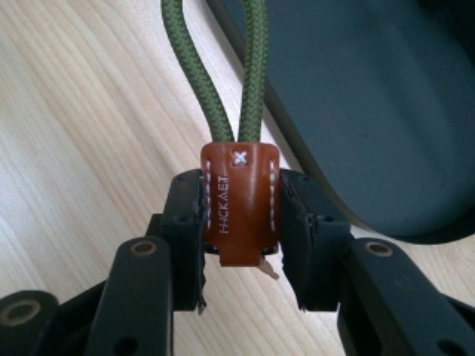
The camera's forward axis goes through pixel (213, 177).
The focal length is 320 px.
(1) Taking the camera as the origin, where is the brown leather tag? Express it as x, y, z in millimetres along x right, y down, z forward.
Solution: (6, -3, 82)
